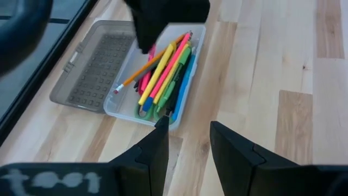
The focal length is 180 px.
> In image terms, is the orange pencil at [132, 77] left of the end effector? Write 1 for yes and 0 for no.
1
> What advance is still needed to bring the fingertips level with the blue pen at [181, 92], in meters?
Roughly 0.183 m ahead of the tips.
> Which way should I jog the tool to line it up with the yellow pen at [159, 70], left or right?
From what I can see, left.
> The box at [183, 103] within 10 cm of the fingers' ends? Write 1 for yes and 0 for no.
0
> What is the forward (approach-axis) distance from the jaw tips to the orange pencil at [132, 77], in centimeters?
22.2 cm ahead.
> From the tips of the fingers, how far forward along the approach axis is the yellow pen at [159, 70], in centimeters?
Something like 21.7 cm.
